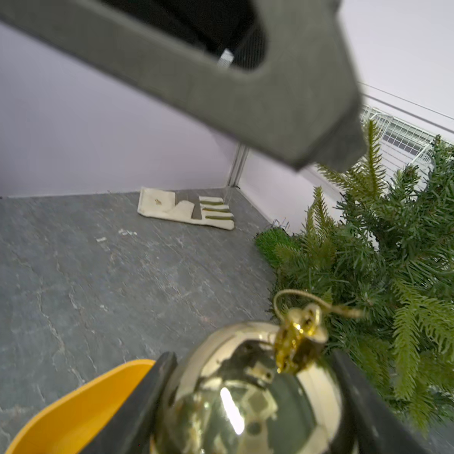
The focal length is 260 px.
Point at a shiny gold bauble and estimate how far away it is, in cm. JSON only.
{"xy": [235, 409], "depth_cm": 6.7}
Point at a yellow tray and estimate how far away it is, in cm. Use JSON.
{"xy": [54, 435], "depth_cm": 27.5}
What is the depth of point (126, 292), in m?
0.466
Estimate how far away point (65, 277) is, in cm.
44.9
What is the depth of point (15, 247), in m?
0.462
